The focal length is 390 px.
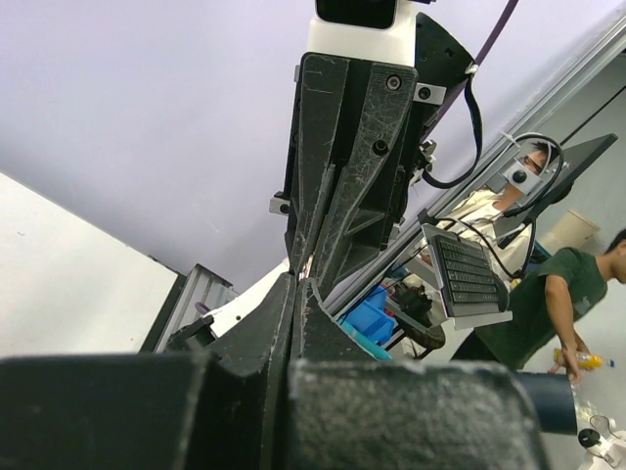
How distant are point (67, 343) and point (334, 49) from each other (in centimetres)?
54.6

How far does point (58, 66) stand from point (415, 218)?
68.4cm

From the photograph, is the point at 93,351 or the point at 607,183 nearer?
the point at 93,351

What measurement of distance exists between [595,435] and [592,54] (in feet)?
2.420

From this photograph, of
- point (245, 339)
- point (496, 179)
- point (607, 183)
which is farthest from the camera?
point (607, 183)

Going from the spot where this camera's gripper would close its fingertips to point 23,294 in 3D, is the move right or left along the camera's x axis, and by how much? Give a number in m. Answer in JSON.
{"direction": "left", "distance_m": 0.405}

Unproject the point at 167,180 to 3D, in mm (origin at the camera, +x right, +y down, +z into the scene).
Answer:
(-273, -112, 731)

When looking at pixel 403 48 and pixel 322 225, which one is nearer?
pixel 322 225

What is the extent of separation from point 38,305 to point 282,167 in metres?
0.444

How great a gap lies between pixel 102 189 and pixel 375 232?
0.688 meters

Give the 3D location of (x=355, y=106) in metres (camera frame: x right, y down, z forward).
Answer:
(0.022, -0.066, 0.191)

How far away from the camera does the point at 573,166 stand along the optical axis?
1.833 ft

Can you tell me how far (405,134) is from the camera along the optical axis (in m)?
0.211

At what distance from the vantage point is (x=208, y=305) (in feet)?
2.543

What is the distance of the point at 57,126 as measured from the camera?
0.681 m

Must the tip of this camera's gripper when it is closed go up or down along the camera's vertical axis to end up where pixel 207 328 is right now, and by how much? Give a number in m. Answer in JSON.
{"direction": "down", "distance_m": 0.102}

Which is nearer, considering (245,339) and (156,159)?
(245,339)

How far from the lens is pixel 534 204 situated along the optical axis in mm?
577

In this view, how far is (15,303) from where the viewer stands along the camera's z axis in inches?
20.72

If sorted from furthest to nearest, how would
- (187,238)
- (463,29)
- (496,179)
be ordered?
(187,238) → (496,179) → (463,29)

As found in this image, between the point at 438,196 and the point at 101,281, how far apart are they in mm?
623

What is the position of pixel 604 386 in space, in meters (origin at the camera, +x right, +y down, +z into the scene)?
(1.424, 0.711, 1.840)

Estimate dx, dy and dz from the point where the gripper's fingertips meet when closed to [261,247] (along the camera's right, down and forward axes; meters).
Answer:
(-0.098, -0.001, 0.654)

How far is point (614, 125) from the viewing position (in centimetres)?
287.6

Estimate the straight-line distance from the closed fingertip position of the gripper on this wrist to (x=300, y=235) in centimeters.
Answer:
2.7

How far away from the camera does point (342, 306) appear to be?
0.834 metres

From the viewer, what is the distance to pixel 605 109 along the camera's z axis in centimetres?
304.0
